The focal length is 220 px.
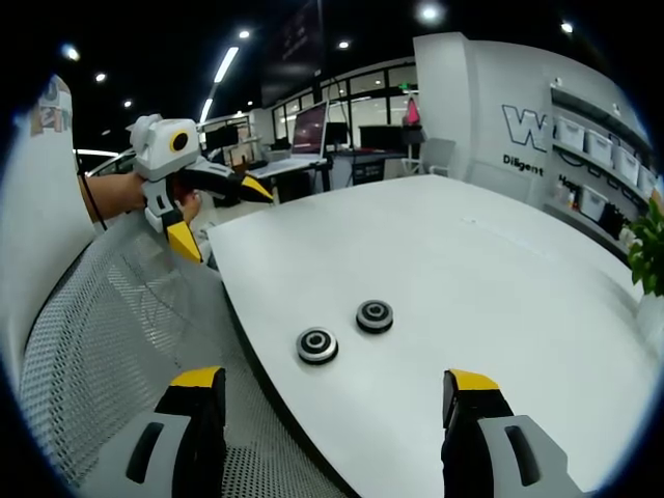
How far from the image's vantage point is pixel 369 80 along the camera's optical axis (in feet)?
8.464

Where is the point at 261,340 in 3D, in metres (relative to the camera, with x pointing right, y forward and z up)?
(-0.085, 0.236, -0.092)

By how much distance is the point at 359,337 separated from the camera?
23.7 centimetres

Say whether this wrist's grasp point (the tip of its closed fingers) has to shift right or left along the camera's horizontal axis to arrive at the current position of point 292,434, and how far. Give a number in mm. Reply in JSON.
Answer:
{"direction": "left", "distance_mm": 44}

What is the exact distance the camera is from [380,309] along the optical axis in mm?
246

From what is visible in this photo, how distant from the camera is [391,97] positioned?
2532 mm

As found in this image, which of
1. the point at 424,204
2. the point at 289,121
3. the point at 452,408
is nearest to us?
the point at 452,408

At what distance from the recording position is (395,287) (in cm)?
30.5

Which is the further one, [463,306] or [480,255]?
[480,255]

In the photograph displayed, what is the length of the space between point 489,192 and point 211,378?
1.145 metres

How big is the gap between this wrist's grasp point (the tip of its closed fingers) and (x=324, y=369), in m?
0.093

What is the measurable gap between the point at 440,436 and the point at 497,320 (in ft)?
0.592

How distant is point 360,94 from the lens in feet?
9.377

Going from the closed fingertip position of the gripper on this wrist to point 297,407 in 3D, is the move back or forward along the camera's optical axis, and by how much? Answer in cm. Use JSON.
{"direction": "forward", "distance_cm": 4.3}

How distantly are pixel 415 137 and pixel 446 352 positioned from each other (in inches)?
90.36

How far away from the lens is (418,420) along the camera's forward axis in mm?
148

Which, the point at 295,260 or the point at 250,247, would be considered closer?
the point at 295,260

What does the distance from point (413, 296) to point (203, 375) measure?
0.877 ft

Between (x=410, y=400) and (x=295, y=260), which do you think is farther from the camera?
(x=295, y=260)

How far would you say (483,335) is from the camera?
0.707 feet

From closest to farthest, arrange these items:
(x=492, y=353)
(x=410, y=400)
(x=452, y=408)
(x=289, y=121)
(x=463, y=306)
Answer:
(x=452, y=408), (x=410, y=400), (x=492, y=353), (x=463, y=306), (x=289, y=121)

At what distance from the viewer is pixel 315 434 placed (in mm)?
146

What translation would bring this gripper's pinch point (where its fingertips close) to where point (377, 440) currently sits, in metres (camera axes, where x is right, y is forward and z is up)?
(0.031, 0.012, -0.088)

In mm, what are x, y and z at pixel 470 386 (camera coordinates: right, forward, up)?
(66, 79, -60)

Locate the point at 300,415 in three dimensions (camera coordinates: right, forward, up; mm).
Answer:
(-31, 162, -138)

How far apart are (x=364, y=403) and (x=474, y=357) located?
13.4cm

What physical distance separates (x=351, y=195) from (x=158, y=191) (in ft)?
1.940
